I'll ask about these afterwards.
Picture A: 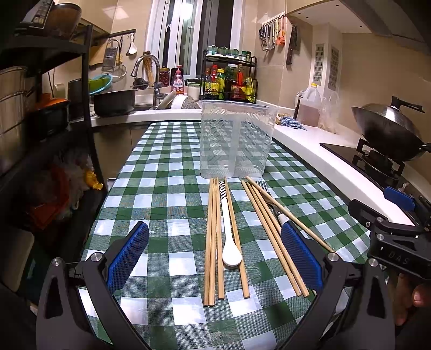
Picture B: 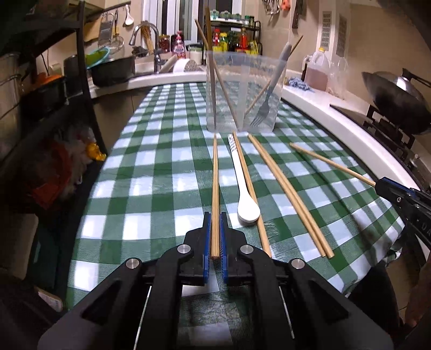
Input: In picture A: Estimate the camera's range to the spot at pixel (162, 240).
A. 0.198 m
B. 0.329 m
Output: A
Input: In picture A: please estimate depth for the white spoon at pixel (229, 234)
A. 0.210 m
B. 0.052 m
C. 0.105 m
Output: A
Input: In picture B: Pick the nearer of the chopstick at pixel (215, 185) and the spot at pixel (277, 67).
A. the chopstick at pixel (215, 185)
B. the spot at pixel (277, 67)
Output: A
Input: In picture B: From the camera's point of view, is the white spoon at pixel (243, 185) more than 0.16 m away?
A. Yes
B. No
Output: A
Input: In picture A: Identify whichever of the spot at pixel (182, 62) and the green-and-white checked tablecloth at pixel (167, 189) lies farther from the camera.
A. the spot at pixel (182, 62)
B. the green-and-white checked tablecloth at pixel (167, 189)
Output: A
